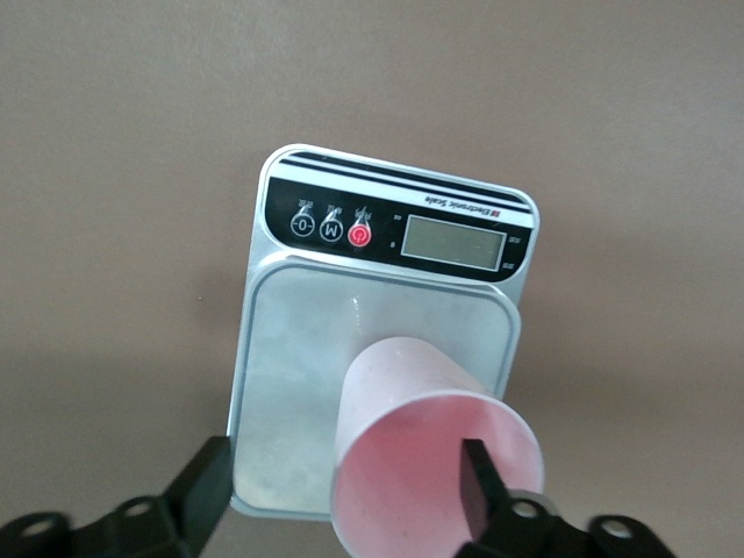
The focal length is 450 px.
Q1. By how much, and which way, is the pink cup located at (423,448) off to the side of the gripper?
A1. Right 1.3 in

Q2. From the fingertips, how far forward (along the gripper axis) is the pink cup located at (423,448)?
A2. Approx. 2.3 in

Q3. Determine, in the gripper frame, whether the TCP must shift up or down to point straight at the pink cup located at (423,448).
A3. Down

